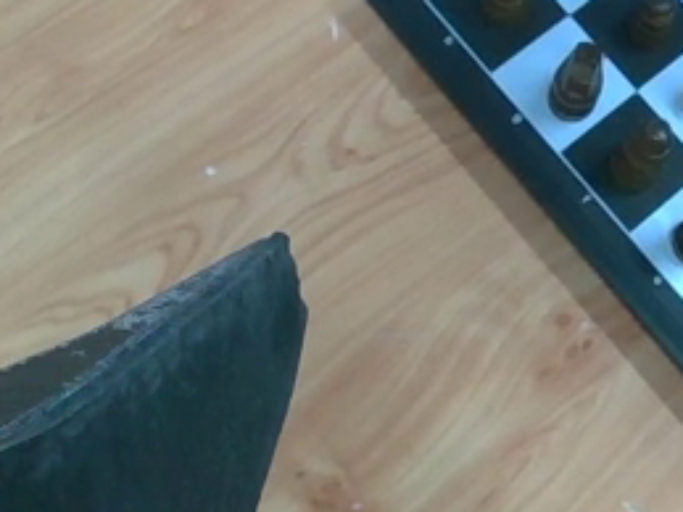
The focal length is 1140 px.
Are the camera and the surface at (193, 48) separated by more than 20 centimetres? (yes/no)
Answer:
Yes
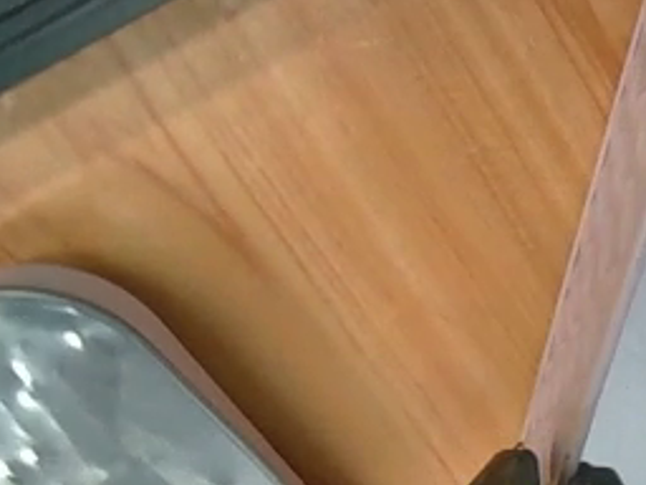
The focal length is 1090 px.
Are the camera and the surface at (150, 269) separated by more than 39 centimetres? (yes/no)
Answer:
No
